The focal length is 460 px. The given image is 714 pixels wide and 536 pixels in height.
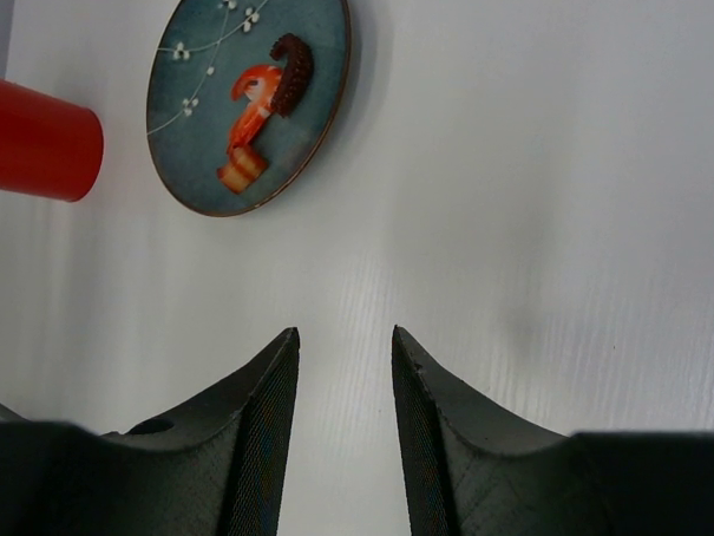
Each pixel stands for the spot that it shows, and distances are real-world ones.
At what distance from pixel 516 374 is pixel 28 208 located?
1.933 ft

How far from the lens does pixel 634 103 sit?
0.235 meters

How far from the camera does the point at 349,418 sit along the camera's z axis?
0.310m

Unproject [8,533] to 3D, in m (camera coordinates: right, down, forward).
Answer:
(-0.022, 0.017, 0.029)

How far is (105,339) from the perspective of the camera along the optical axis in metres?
0.459

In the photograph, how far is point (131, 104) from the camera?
1.506 feet

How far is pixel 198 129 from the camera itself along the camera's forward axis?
39.0cm

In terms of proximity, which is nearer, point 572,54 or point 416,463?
point 416,463

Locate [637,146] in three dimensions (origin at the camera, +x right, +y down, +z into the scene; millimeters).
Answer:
(142, -61, 233)

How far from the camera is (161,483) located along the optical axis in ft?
0.155

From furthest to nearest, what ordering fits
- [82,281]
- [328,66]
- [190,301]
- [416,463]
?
[82,281]
[190,301]
[328,66]
[416,463]

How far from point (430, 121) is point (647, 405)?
0.651ft

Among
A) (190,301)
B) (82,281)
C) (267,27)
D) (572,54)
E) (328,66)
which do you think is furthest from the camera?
(82,281)

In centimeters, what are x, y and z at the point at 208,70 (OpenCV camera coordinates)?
(-12.6, -16.7, 38.9)

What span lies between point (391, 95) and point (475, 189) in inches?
3.51

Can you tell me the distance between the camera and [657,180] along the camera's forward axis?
0.747 ft

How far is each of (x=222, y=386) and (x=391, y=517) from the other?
0.245 m

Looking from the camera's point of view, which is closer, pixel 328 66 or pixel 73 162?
pixel 328 66

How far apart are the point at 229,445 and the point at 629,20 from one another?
281 mm

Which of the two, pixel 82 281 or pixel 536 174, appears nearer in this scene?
pixel 536 174

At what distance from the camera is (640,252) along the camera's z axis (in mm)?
230

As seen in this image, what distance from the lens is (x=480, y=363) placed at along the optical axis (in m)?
0.267

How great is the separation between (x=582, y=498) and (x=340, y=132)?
12.38 inches
